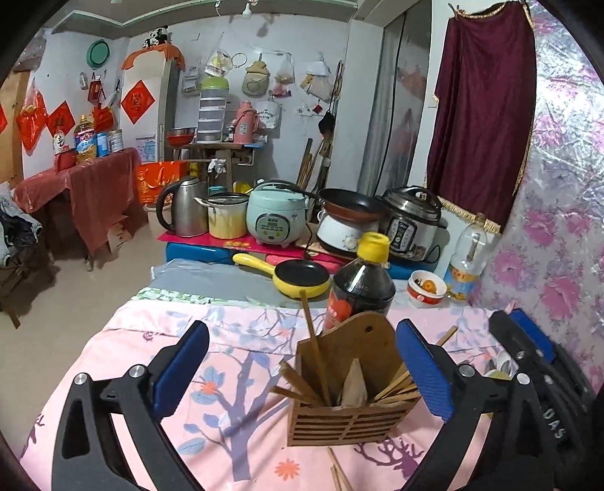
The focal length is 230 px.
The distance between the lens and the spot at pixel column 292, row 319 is 47.8cm.
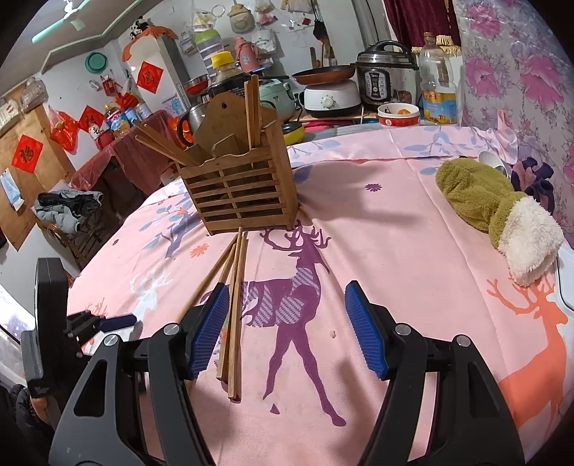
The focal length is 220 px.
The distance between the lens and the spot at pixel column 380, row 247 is 22.4cm.
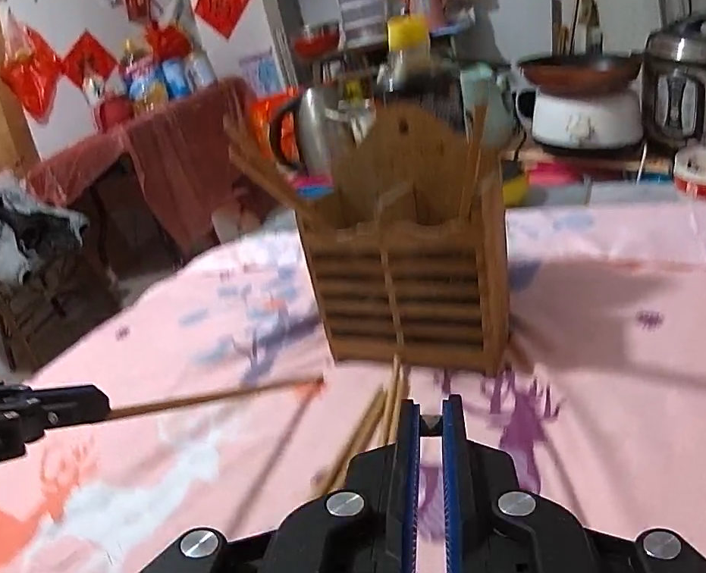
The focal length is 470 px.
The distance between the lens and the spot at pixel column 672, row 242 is 41.6cm.
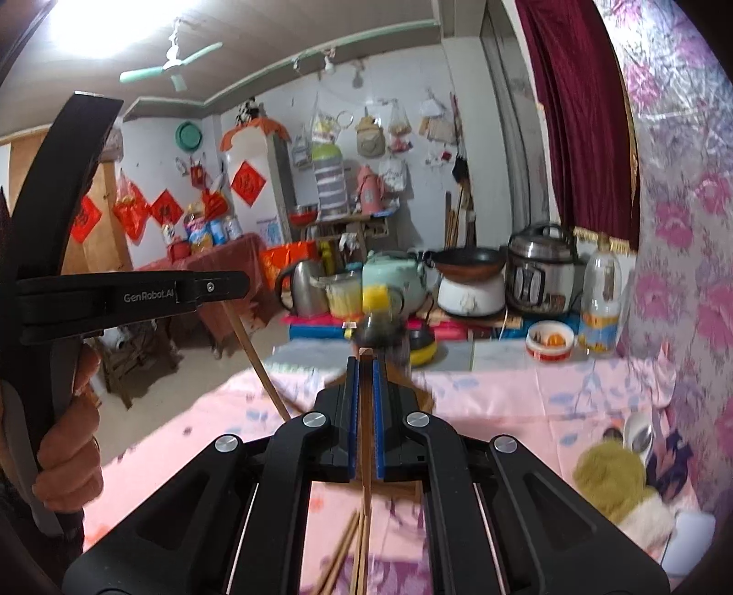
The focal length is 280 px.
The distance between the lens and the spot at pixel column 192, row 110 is 202.7cm.
